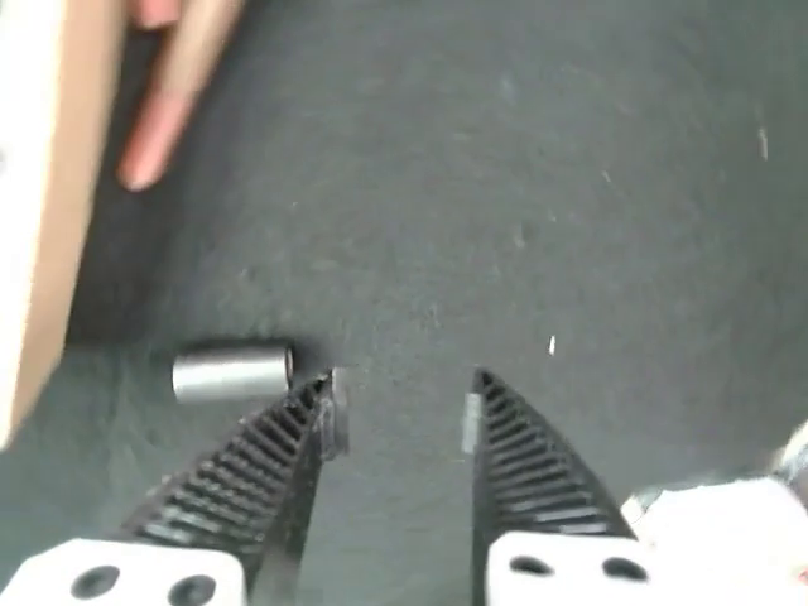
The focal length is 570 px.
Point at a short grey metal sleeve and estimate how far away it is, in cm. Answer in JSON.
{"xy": [250, 371], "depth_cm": 19.1}
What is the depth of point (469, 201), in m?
0.176
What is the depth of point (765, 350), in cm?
21.5
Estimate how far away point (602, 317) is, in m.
0.202
